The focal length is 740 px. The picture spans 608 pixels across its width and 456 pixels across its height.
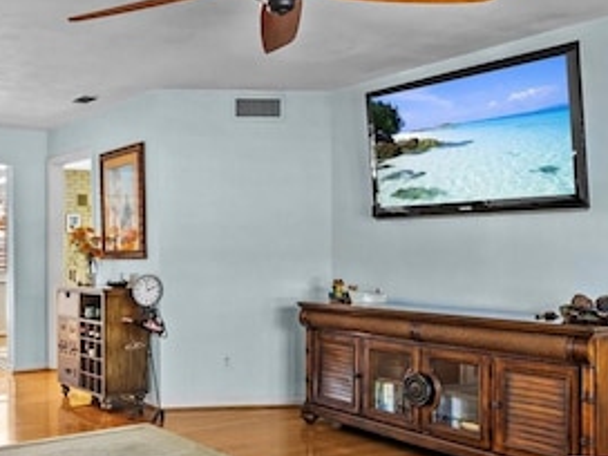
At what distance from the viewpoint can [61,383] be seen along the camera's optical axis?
19.6 ft

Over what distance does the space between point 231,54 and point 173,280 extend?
1.86m

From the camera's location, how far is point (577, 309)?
4161 millimetres

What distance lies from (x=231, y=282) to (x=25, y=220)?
259 centimetres

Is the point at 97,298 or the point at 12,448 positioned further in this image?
the point at 97,298

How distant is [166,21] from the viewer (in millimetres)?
3943

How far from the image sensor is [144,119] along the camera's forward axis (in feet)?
19.3

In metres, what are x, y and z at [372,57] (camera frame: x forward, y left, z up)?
(5.07, -0.40, 1.11)

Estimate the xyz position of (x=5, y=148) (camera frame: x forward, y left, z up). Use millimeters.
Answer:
(7007, 2984, 809)

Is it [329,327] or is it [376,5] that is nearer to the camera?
[376,5]

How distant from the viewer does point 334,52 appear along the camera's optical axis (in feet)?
16.0

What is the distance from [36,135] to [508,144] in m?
4.64

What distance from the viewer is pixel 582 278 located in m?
4.60

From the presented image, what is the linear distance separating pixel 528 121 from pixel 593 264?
2.92 ft

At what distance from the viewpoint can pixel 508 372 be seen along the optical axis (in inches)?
168

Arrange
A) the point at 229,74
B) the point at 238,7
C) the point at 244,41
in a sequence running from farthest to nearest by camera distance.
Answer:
1. the point at 229,74
2. the point at 244,41
3. the point at 238,7

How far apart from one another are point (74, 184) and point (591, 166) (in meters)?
5.47

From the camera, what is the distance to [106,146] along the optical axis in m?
6.36

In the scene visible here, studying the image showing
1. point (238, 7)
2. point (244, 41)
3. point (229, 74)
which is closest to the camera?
point (238, 7)

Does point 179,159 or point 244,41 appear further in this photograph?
point 179,159

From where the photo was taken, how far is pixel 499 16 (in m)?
4.32

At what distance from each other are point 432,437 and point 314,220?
213 cm

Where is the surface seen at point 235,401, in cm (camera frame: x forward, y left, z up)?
(583, 55, -138)
